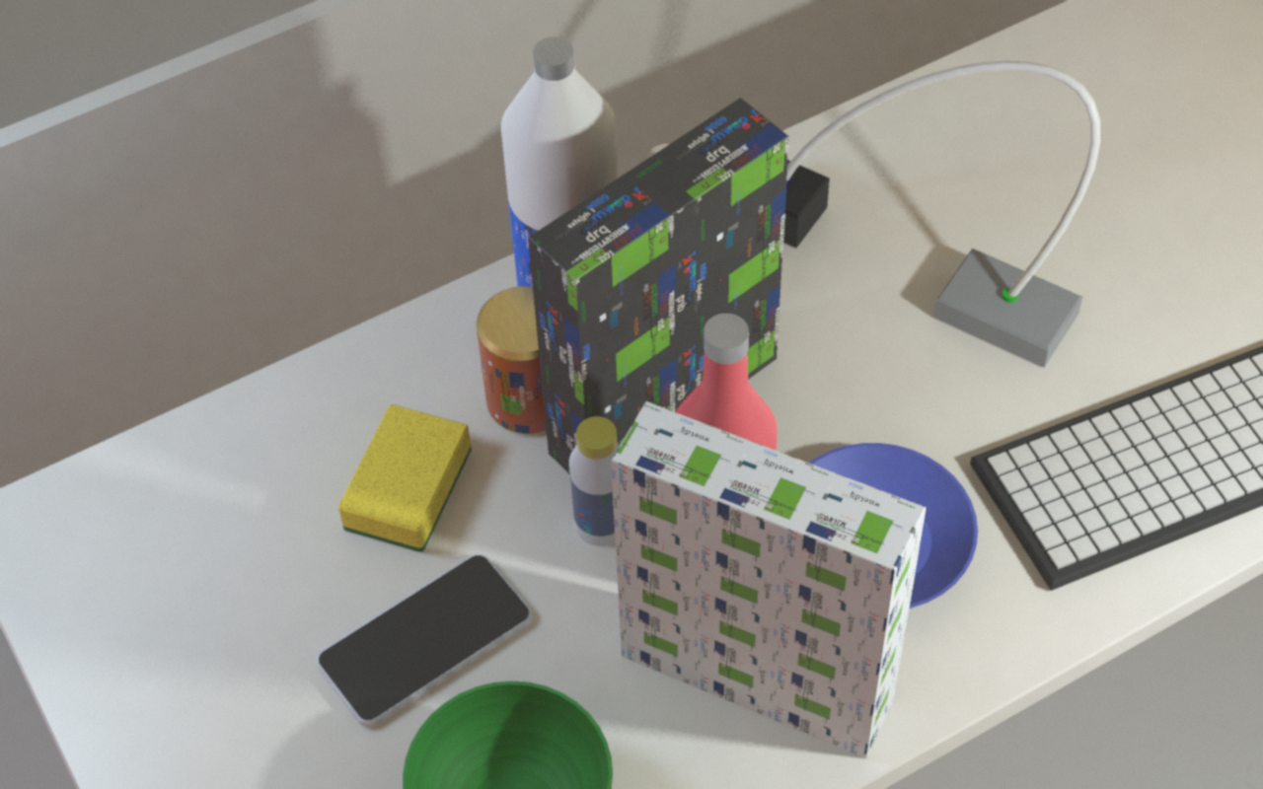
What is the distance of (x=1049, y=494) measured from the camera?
1667 mm

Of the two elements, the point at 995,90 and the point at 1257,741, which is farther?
the point at 1257,741

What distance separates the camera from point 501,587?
163.8 centimetres

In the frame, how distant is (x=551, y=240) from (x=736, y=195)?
150 mm

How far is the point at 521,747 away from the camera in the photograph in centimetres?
155.5

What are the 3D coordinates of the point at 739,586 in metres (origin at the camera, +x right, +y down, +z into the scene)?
(0.074, 0.131, 1.444)

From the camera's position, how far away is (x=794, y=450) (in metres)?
1.72

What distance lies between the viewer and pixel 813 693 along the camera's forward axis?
1.51 m

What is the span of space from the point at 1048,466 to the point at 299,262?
79.7cm

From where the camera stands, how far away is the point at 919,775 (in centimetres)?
222.0

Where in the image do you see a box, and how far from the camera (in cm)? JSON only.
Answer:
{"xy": [660, 274], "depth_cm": 155.0}

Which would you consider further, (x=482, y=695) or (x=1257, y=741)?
(x=1257, y=741)

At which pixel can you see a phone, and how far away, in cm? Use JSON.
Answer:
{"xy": [423, 639], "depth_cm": 161.2}

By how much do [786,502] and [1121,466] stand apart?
427mm

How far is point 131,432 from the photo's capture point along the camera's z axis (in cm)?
174.2

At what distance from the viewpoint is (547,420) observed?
167.8 centimetres

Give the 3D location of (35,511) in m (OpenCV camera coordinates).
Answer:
(-0.480, 0.094, 1.699)

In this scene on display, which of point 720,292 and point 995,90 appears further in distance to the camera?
point 995,90

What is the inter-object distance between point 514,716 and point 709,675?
0.15 meters
